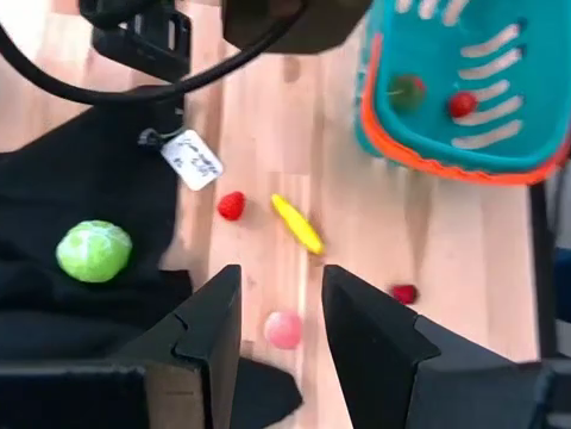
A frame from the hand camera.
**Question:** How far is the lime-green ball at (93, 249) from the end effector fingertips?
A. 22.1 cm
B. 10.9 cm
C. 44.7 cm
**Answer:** A

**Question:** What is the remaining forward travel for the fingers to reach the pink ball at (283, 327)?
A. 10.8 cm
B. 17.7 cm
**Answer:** B

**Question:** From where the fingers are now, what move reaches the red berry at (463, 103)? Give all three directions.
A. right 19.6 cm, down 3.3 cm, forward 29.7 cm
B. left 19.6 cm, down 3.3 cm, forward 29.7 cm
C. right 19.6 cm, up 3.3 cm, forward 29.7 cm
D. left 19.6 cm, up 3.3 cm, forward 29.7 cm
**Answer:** C

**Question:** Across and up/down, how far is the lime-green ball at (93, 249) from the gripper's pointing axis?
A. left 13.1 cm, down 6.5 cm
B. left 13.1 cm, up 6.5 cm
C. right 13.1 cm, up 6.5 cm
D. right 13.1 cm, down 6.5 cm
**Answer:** A

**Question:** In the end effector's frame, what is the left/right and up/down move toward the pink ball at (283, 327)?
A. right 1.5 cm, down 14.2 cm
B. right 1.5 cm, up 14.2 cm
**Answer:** A

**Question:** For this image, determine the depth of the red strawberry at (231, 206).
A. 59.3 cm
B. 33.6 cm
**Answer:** B

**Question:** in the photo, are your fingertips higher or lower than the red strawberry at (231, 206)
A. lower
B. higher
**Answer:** A

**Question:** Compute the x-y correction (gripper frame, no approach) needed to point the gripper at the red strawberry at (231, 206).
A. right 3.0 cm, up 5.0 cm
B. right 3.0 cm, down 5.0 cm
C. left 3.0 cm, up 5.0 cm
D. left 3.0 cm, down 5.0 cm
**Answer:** D

